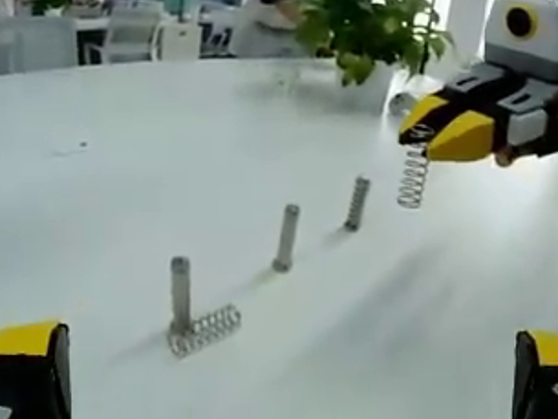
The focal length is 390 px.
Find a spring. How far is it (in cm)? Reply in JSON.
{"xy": [416, 165], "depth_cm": 22.0}
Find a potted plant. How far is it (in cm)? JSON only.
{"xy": [379, 30], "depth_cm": 86.0}
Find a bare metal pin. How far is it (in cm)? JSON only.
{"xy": [282, 262], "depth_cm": 31.2}
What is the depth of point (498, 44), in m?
0.27
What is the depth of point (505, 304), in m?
0.29
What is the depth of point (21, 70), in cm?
91.1
